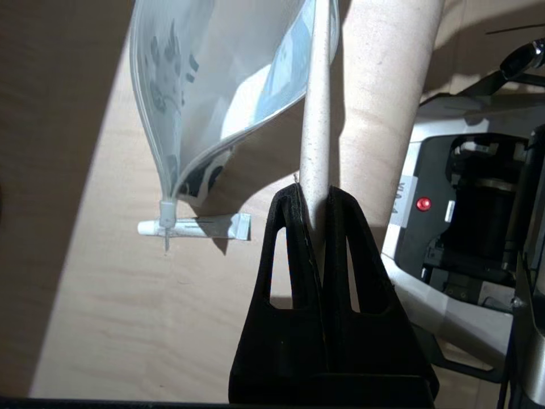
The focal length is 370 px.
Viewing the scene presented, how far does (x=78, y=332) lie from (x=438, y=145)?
0.679 metres

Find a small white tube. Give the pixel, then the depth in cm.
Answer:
(196, 227), 24.3 cm

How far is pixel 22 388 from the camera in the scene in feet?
0.853

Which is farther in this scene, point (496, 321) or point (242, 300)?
point (496, 321)

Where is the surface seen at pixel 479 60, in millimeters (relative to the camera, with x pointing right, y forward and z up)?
(529, 929, 368)

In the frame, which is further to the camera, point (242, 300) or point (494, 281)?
point (494, 281)

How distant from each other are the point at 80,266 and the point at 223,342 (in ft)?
0.375

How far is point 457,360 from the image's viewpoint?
2.344 feet

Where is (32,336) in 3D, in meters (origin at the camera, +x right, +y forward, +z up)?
(-0.170, 0.262, -0.093)

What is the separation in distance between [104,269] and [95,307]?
0.087 ft

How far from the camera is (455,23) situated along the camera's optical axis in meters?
0.942

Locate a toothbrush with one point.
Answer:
(314,108)

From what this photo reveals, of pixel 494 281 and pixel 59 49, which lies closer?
pixel 59 49

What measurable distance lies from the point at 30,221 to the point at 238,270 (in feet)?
0.519

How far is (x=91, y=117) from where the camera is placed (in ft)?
0.873

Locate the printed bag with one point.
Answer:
(202, 84)

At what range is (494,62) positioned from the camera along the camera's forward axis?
3.042 ft

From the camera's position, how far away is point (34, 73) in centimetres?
27.7

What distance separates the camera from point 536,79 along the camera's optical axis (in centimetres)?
70.7

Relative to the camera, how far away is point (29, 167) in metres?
0.272
